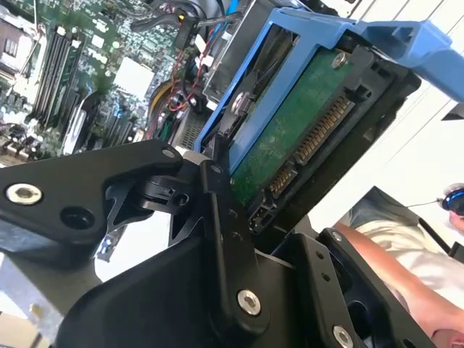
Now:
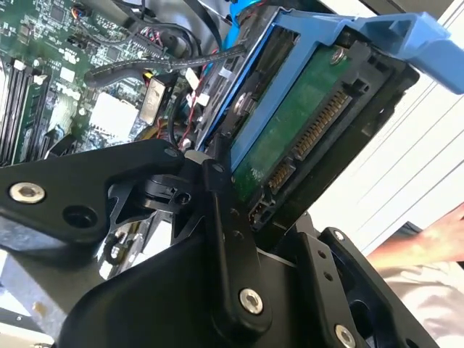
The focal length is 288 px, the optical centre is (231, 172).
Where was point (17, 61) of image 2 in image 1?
[60, 28]
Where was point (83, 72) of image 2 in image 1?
[110, 39]
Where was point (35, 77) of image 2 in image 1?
[74, 41]
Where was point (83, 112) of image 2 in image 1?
[108, 74]
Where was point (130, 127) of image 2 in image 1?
[146, 89]
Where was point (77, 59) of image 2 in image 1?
[106, 28]
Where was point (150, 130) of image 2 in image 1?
[164, 85]
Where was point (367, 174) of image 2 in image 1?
hidden
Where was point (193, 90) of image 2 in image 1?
[201, 52]
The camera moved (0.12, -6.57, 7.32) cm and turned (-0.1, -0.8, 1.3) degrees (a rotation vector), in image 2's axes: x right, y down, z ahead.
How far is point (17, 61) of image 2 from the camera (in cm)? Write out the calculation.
Match in image 1: (60, 28)
Lens distortion: small
Without the rotation = (60, 28) rotated by (0.1, 0.8, -1.3) degrees = (62, 32)
Parallax in x = 62 − 17 = 45 px
Pixels from centre = 62 − 231 = -169 px
Depth = (focal length × move right − pixels from centre × move ahead) / parallax = (288 × 0.12 − (-169) × 7.32) / 45 = (34.56 − (-1237.08)) / 45 = 1271.64 / 45 = 28.3 cm
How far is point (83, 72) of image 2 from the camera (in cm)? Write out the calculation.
Match in image 1: (110, 39)
Lens distortion: small
Without the rotation = (110, 39) rotated by (0.1, 0.8, -1.3) degrees = (112, 42)
Parallax in y = 42 − 72 = -30 px
Pixels from centre = 42 − 172 = -130 px
Depth = (focal length × move down − pixels from centre × move ahead) / parallax = (288 × (-6.57) − (-130) × 7.32) / (-30) = (-1892.16 − (-951.6)) / (-30) = -940.56 / (-30) = 31.4 cm
